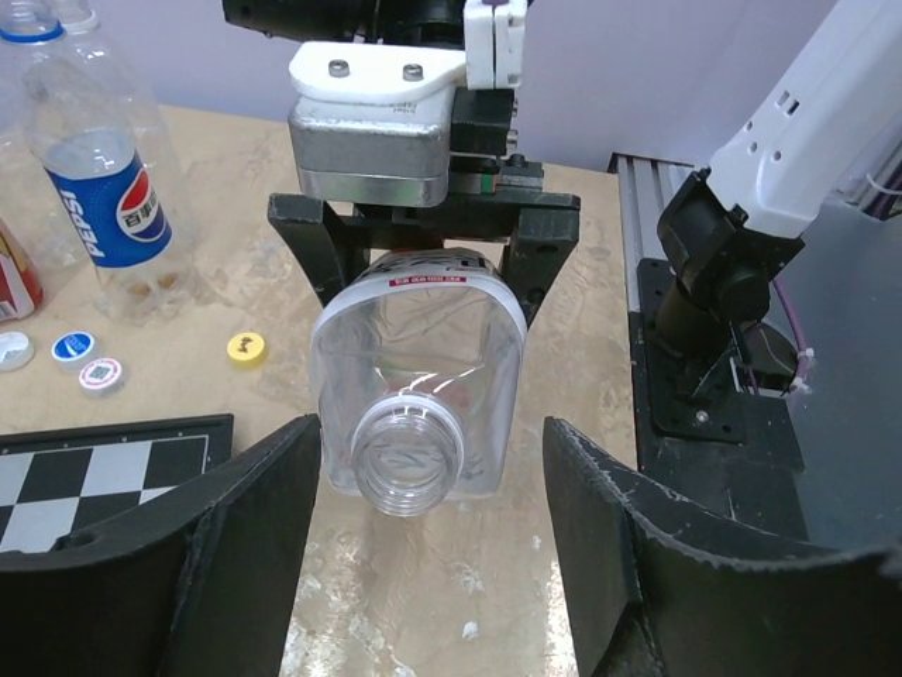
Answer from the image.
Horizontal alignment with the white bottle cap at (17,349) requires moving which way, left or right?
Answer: left
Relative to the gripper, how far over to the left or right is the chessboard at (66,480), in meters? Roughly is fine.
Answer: 0.24 left
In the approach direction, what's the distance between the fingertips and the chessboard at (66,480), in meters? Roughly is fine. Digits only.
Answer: 0.08
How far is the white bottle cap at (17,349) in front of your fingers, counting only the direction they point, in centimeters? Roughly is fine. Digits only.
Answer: 20
